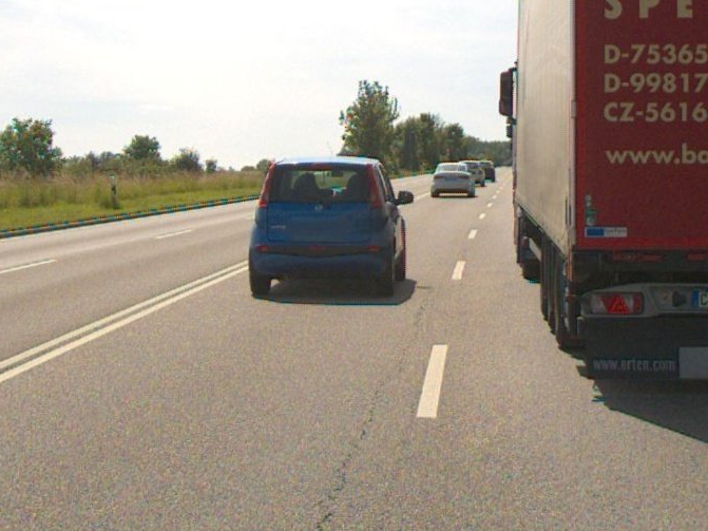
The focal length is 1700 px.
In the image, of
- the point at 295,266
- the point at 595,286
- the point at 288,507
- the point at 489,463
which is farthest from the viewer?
the point at 295,266

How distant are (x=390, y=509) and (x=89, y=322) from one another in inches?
364

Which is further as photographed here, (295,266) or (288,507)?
(295,266)

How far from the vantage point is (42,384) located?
11.8 m

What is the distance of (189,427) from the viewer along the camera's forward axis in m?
10.0

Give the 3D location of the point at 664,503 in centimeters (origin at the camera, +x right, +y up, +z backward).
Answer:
(141, -103, -786)

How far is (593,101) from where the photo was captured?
10941 millimetres

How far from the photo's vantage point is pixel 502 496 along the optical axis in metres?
7.93

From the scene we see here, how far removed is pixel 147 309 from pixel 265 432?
26.6 feet

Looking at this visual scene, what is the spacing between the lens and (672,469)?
28.7 ft

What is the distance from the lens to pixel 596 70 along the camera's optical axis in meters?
10.9

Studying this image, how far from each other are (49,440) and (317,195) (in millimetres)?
9342

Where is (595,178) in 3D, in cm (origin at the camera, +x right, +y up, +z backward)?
(155, 53, -1093)

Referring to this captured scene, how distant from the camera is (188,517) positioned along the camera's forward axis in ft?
24.6

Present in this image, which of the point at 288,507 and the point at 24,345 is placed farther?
the point at 24,345

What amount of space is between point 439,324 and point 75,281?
753cm

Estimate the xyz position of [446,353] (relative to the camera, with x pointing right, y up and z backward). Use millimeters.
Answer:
(752, -673, -13814)

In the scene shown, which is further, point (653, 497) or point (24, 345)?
point (24, 345)

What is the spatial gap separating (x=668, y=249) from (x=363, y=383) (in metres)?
2.44

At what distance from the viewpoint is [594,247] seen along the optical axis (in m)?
11.0

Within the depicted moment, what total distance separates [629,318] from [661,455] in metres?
2.13

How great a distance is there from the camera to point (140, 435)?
9.75 m

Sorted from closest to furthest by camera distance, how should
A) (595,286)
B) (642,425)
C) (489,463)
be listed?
(489,463)
(642,425)
(595,286)
